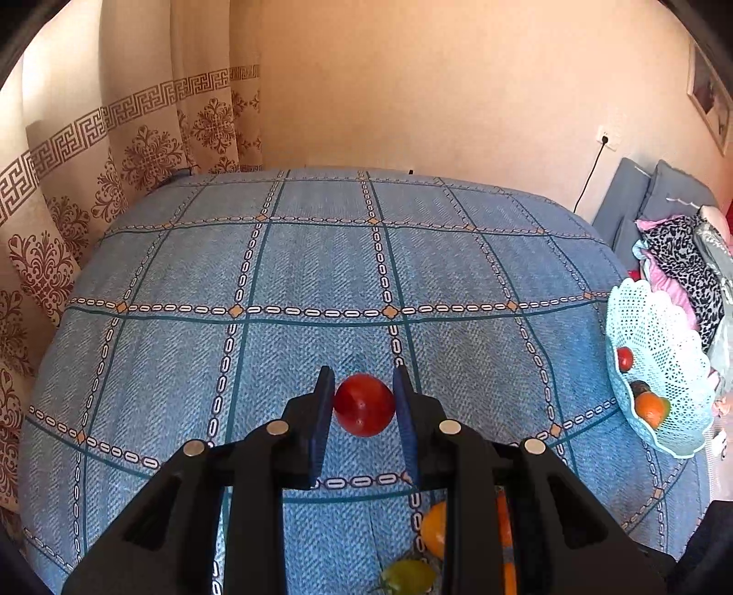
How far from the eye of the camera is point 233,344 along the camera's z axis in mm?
195

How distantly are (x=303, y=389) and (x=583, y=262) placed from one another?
39.8cm

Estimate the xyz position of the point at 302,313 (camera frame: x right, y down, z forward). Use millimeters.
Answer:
(-48, 9, 222)

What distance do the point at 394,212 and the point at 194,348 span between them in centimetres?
27.1

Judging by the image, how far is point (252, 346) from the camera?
0.196m

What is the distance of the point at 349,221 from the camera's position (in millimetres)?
312

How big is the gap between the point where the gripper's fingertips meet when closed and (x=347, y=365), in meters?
0.072

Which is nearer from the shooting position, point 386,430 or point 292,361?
point 386,430

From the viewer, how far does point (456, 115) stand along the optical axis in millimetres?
851

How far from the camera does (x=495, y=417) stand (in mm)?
181

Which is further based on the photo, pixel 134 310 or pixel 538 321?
pixel 538 321

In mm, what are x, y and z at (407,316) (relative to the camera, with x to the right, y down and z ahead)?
(37, 12, 234)

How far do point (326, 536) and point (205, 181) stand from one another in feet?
1.549

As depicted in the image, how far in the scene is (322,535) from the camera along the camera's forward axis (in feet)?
0.396

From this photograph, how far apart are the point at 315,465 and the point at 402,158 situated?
3.678ft

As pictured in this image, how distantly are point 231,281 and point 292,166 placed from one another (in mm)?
937

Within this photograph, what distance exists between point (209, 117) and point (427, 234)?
0.586 metres

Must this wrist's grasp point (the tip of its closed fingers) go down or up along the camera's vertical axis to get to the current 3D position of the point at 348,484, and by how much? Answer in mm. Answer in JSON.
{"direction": "down", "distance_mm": 76}

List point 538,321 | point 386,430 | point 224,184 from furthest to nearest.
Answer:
point 224,184 → point 538,321 → point 386,430

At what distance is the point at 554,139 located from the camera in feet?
2.848

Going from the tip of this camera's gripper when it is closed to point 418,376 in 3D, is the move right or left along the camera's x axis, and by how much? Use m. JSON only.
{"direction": "right", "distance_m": 0.041}

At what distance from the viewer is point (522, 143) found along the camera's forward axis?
90.8 cm

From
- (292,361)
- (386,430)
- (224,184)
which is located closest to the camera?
(386,430)

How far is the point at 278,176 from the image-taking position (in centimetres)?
38.5

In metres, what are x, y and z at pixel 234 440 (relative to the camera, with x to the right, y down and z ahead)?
(-0.081, 0.087, 0.149)

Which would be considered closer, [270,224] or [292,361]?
[292,361]

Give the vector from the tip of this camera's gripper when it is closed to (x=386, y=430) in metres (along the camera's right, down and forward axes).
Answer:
(0.016, 0.049, 0.041)
